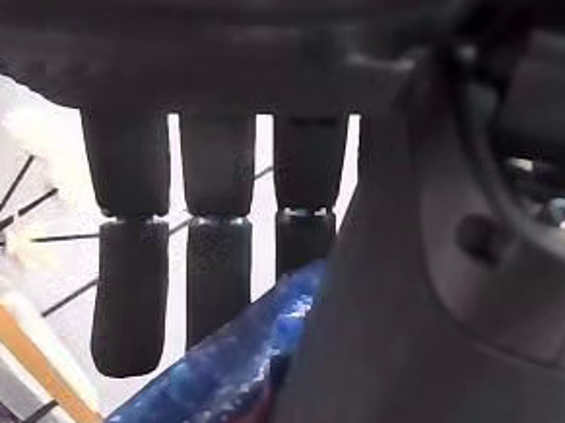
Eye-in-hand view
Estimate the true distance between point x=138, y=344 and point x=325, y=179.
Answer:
About 2.6 inches
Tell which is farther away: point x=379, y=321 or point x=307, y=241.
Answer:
Point x=307, y=241
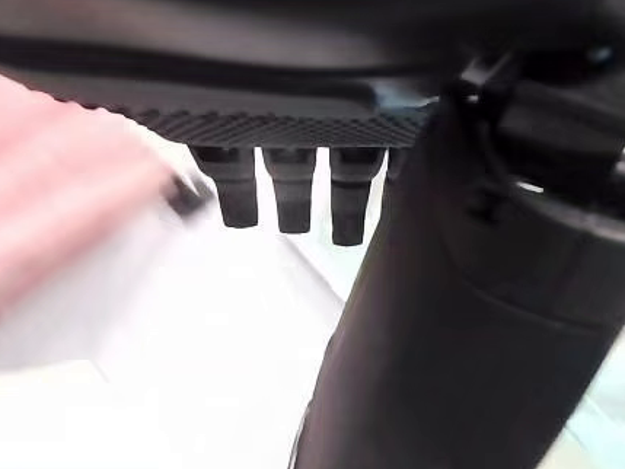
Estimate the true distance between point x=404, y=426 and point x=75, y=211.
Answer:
About 24.0 inches
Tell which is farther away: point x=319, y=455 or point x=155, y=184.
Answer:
Point x=155, y=184
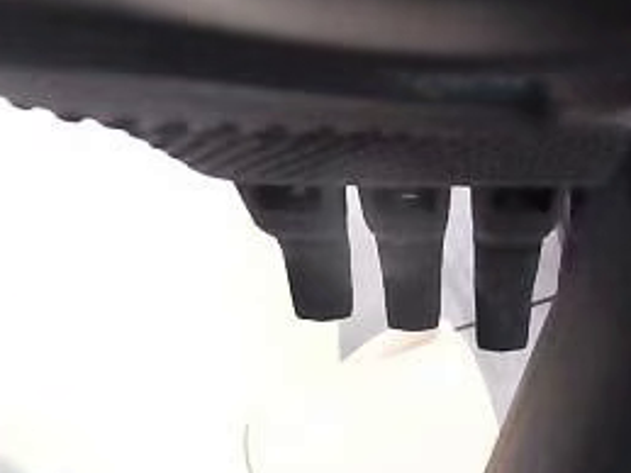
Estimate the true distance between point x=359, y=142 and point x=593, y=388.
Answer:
About 1.2 inches
